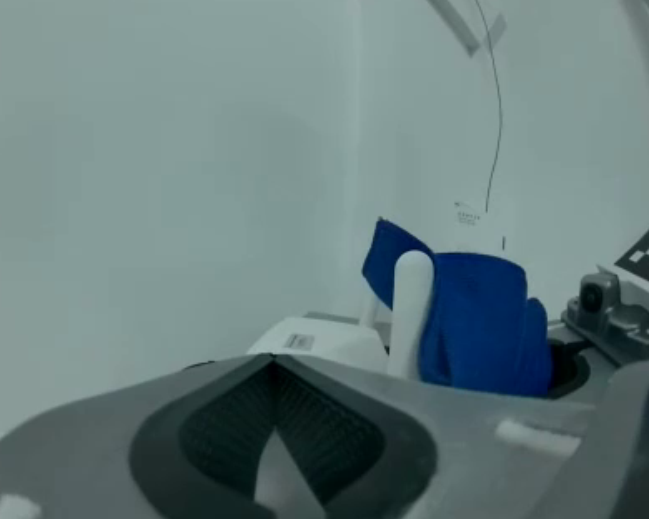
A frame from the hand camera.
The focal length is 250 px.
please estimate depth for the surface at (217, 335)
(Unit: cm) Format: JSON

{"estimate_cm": 44.6}

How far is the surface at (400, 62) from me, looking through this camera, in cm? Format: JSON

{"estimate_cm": 57.7}

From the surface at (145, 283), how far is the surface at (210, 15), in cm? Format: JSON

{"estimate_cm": 53.9}

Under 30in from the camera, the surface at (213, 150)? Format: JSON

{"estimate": true}

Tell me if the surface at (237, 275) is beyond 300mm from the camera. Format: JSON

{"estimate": true}

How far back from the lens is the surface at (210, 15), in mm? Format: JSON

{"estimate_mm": 326}

